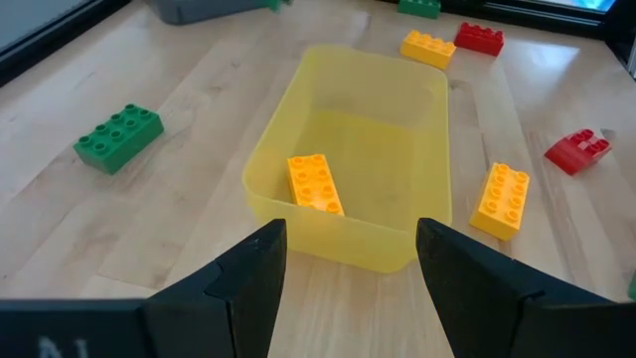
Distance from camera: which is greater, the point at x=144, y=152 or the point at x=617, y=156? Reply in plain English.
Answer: Probably the point at x=617, y=156.
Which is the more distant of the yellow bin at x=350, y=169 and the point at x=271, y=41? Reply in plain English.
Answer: The more distant is the point at x=271, y=41.
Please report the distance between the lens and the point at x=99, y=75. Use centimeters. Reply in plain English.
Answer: It's roughly 34.1 cm from the lens.
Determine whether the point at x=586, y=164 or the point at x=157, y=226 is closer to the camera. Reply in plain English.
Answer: The point at x=157, y=226 is closest.
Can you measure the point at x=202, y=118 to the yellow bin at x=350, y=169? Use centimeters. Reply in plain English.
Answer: 15.3 cm
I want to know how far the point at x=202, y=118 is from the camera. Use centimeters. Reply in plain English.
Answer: Looks like 31.3 cm.
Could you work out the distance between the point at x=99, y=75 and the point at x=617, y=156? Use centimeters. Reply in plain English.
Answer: 55.1 cm
